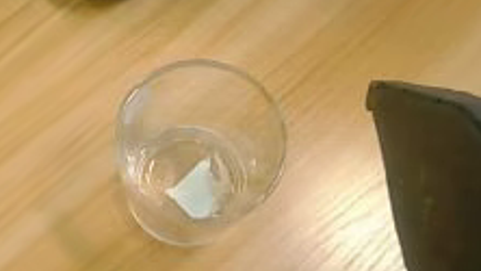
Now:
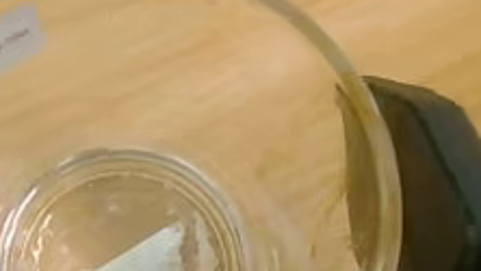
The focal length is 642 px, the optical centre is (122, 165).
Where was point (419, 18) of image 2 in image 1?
[276, 30]
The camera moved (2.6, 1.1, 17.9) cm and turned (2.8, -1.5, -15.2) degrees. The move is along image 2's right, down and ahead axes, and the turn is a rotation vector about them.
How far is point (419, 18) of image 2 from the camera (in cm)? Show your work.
In image 1: (276, 30)
Lens distortion: small
Corrected for the turn = (276, 30) rotated by (-2.8, 1.5, 15.2) degrees = (318, 108)
Shift in x = 318 - 419 = -101 px
Pixels from centre = 318 - 122 = 196 px
Depth = (focal length · move right - pixels from centre · move ahead) / shift = (642 · 2.6 - 196 · 17.9) / (-101) = (1669.2 - 3508.4) / (-101) = -1839.2 / (-101) = 18.2 cm
